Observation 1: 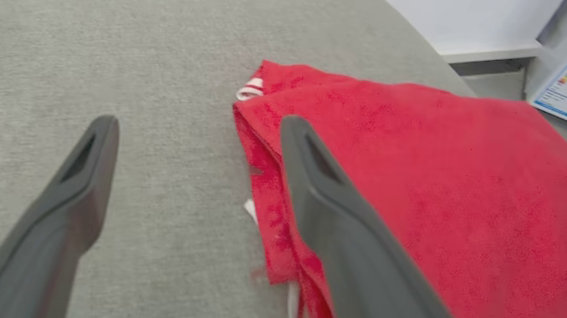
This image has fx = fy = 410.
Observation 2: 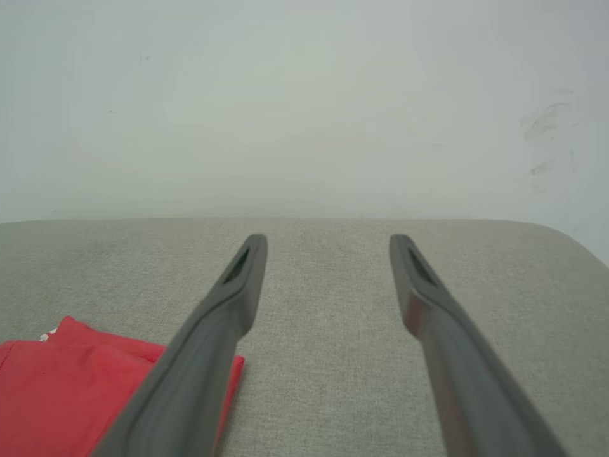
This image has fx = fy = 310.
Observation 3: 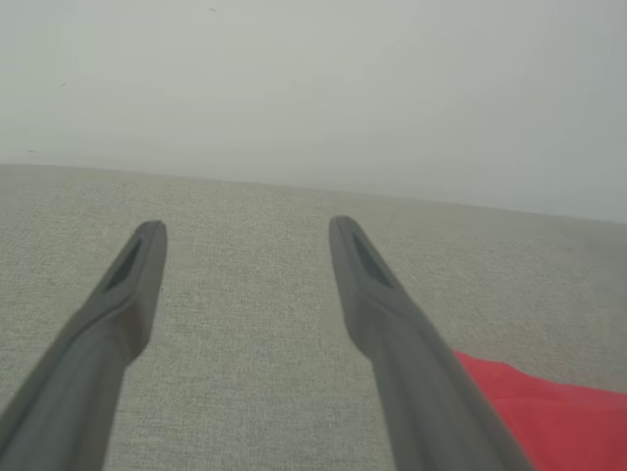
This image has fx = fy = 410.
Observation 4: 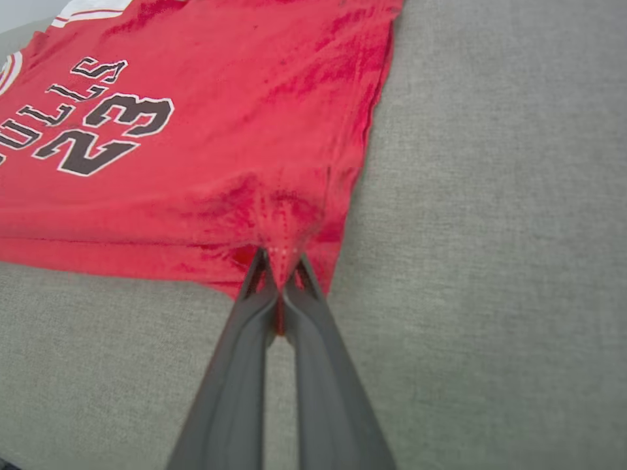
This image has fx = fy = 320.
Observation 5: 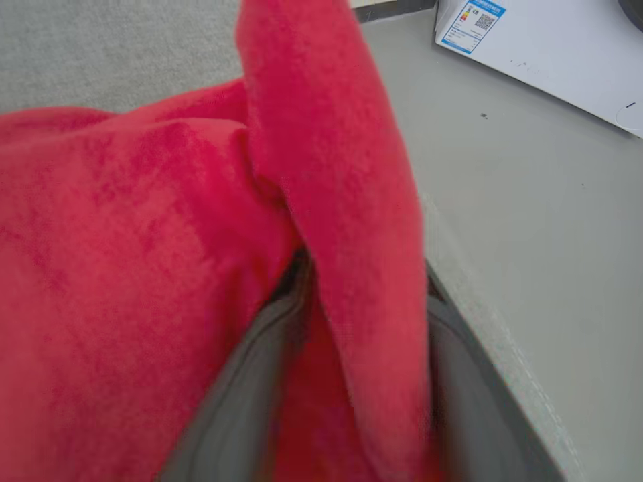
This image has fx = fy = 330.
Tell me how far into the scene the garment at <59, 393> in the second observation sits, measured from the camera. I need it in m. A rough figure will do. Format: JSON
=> {"estimate_m": 0.24}
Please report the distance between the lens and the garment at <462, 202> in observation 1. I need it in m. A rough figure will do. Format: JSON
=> {"estimate_m": 0.21}
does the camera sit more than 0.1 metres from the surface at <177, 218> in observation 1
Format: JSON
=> {"estimate": true}
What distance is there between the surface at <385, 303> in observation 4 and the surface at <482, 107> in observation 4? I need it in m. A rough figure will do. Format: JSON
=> {"estimate_m": 0.13}
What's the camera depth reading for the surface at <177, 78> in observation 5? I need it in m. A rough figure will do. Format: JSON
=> {"estimate_m": 0.13}
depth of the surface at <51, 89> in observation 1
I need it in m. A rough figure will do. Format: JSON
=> {"estimate_m": 0.22}
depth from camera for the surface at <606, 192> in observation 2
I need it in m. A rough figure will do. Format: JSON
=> {"estimate_m": 0.57}
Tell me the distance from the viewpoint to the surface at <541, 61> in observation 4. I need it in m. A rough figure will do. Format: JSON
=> {"estimate_m": 0.20}
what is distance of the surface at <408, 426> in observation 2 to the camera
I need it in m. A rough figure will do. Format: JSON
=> {"estimate_m": 0.22}
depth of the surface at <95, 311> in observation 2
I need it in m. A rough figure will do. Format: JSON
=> {"estimate_m": 0.35}
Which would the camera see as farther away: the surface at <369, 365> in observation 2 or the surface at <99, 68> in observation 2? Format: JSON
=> {"estimate": "surface at <99, 68> in observation 2"}
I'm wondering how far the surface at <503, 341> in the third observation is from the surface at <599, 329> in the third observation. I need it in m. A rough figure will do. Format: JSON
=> {"estimate_m": 0.09}
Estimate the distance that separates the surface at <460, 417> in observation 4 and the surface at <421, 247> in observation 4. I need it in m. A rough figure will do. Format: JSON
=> {"estimate_m": 0.07}
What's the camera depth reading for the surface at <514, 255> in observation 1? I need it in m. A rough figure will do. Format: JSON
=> {"estimate_m": 0.20}
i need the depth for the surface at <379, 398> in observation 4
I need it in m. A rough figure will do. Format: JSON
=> {"estimate_m": 0.14}
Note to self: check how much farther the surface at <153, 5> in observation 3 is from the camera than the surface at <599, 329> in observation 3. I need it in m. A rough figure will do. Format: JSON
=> {"estimate_m": 0.15}
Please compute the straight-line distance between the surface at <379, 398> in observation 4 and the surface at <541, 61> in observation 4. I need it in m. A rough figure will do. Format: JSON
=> {"estimate_m": 0.21}
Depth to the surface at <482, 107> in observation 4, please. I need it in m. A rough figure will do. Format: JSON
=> {"estimate_m": 0.19}
